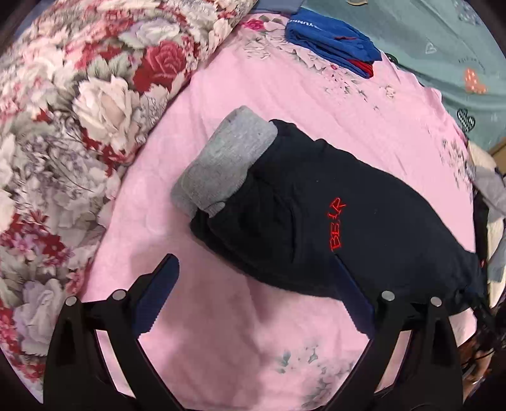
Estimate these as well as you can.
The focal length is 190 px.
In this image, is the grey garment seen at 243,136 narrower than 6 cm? Yes.
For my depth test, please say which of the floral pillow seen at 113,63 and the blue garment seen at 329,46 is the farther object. The blue garment.
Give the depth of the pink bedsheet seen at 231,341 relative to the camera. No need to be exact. About 13 cm.
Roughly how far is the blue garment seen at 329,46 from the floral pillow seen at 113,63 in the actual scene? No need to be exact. About 38 cm.
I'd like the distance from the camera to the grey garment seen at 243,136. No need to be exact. About 14 cm.
